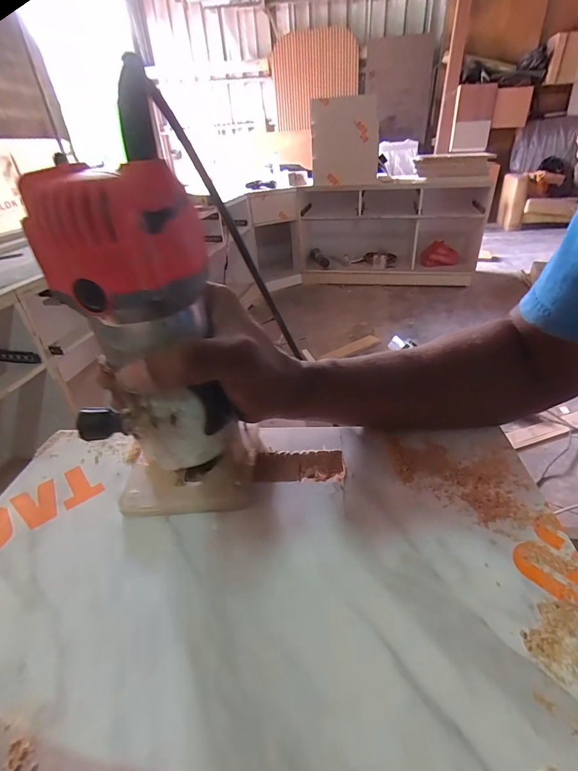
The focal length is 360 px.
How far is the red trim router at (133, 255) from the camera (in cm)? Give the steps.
Edges: (124, 57), (243, 504)
True size ≈ 27.4 cm
Size in pixels = sqrt((243 - 124)^2 + (504 - 57)^2) = 463 px
Distance = focal length * true size / size in pixels = 360 * 27.4 / 463 = 21.3 cm
